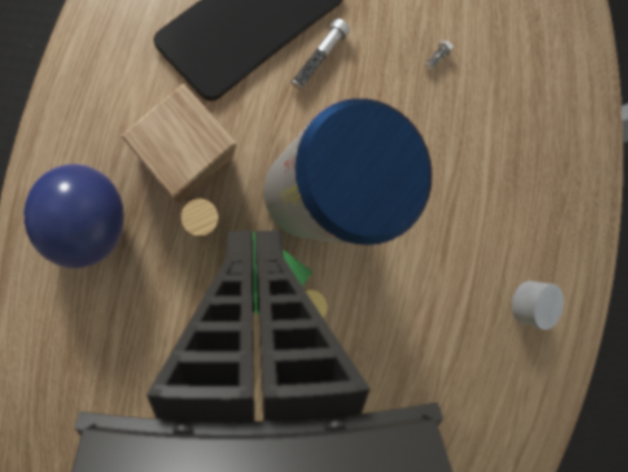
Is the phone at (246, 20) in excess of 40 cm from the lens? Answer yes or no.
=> No.
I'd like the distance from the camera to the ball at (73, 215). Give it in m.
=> About 0.191 m.
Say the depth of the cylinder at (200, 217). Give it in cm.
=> Approximately 22.7 cm.
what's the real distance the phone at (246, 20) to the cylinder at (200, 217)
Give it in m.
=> ~0.156 m
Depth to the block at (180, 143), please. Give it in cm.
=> 21.9 cm.
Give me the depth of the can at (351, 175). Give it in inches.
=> Roughly 6.6 in.
